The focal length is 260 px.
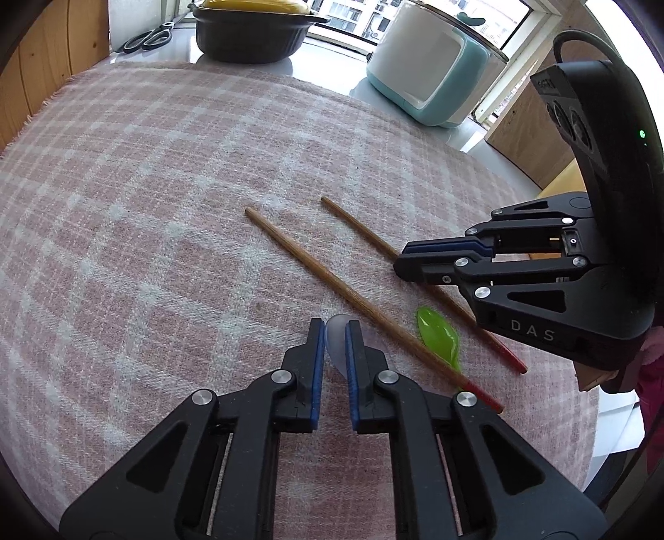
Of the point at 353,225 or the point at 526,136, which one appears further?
the point at 526,136

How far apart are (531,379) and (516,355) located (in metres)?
0.038

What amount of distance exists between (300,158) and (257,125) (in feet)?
0.167

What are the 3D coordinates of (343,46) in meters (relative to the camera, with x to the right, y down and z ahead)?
(0.019, -0.397, 0.345)

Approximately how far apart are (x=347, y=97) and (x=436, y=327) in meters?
0.253

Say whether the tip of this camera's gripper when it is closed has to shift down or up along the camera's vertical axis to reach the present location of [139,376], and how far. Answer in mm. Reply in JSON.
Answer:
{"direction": "down", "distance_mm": 20}

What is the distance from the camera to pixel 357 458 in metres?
0.104

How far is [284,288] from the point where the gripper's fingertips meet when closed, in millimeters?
33

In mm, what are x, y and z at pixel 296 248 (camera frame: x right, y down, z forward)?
(-20, -8, 141)

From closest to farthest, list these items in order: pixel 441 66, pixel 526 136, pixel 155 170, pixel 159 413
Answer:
pixel 159 413 → pixel 155 170 → pixel 441 66 → pixel 526 136

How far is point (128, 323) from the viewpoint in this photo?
0.095 m

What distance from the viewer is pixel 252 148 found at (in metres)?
0.167

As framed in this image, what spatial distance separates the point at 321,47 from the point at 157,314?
47.5 centimetres

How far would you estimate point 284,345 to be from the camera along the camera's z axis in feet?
0.394

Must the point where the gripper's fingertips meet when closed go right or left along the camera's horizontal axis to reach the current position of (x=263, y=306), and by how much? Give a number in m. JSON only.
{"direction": "left", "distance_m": 0.035}

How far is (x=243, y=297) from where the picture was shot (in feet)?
0.405

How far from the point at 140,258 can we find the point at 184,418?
97 millimetres

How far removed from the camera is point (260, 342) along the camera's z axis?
0.117 meters

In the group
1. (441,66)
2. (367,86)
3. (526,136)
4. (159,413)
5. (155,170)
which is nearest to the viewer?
(159,413)

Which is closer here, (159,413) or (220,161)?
(159,413)

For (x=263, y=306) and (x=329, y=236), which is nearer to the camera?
(x=263, y=306)

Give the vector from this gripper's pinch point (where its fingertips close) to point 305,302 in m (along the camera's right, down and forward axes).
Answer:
(-0.014, -0.014, 0.003)

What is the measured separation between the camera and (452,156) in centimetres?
26.7

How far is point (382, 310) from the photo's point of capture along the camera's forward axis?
0.479 ft

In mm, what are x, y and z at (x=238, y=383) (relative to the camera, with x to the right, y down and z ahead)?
(-44, 57, 104)

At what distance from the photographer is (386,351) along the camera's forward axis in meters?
0.135

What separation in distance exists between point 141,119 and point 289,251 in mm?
182
